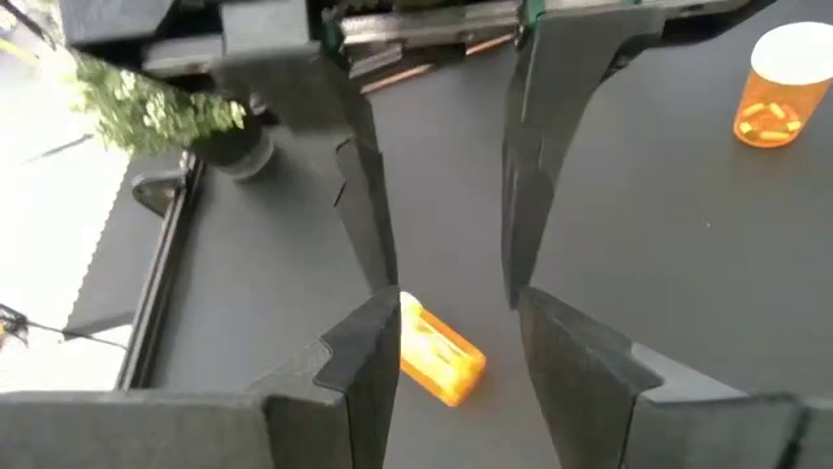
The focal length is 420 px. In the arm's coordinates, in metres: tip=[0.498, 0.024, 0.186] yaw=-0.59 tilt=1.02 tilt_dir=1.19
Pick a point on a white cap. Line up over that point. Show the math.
White cap: at (794, 50)
Where the gripper would land: (542, 444)
Gap right in the image ≈ 0.193 m
Gap up in the image ≈ 0.190 m
Image right, in the arm's axes = (cos(yaw), sin(yaw)) = (cos(-0.59), sin(-0.59)) = (0.831, -0.556)
Image up, in the arm's axes = (-sin(yaw), cos(yaw)) = (0.556, 0.831)
Move = gap right × image right + gap up × image up = 0.193 × (0.831, -0.556) + 0.190 × (0.556, 0.831) = (0.266, 0.051) m
New position = tip + move = (0.498, 0.024) + (0.266, 0.051) = (0.764, 0.075) m
Distance to move = √(0.266² + 0.051²) = 0.271 m
Lined up before moving (within 0.02 m)? 0.271 ≥ 0.02, so no
